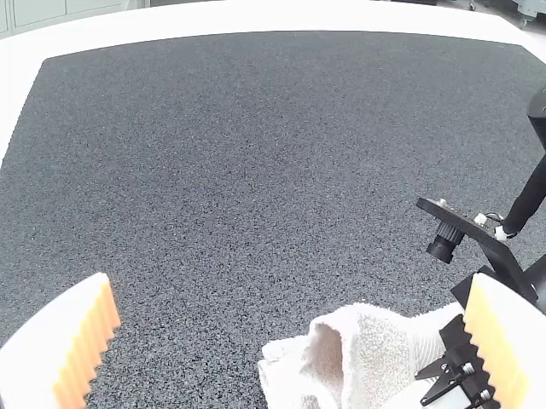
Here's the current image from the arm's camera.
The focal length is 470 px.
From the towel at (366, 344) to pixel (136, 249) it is 213 mm.
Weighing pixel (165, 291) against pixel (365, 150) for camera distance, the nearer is pixel (165, 291).
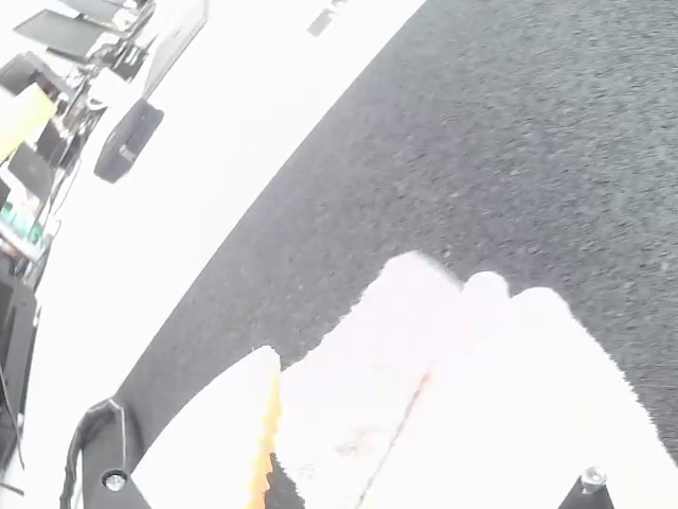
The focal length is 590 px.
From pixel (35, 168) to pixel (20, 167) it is 83 mm.
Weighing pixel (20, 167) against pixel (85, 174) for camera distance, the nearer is pixel (85, 174).
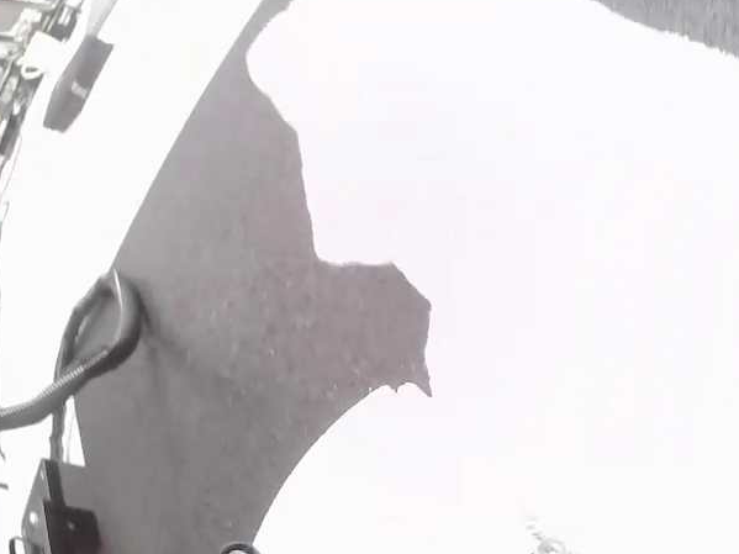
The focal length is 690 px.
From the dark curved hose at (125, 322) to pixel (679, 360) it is 308 mm.
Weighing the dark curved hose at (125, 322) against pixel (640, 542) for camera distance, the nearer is pixel (640, 542).
